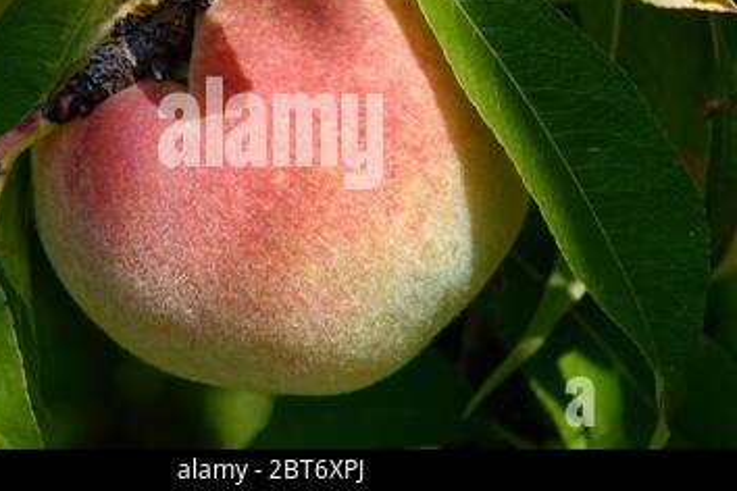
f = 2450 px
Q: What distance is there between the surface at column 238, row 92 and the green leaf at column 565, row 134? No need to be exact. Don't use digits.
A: two inches
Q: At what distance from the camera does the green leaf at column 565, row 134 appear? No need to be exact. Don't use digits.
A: fourteen inches
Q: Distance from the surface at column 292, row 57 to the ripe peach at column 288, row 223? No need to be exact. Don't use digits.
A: one inch
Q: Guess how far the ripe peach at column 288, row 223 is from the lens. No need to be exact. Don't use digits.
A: fourteen inches
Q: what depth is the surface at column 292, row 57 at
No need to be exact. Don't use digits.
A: fourteen inches
